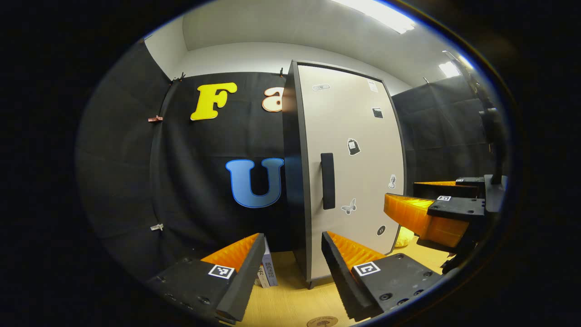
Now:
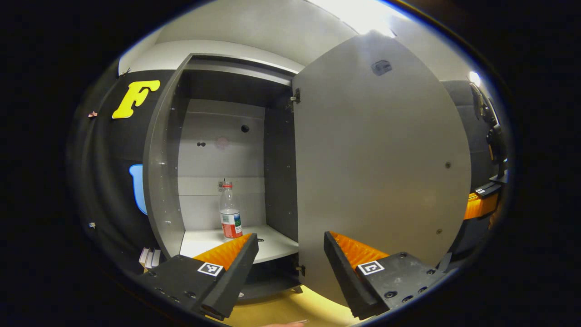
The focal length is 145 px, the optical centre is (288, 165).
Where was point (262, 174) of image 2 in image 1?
hidden
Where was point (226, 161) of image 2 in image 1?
hidden
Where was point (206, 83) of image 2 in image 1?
hidden
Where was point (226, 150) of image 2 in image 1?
hidden
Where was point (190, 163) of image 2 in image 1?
hidden
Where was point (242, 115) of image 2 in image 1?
hidden
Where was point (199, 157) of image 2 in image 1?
hidden
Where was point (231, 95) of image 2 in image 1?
hidden
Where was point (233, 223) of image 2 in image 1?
hidden
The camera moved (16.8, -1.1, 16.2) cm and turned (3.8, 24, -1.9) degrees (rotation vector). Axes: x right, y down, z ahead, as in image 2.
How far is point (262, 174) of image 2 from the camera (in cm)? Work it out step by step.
Same point in image 1: hidden, so can't triangulate
Depth ≈ 63.2 cm
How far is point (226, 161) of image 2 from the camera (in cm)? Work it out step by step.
Same point in image 1: hidden, so can't triangulate
Depth ≈ 55.8 cm
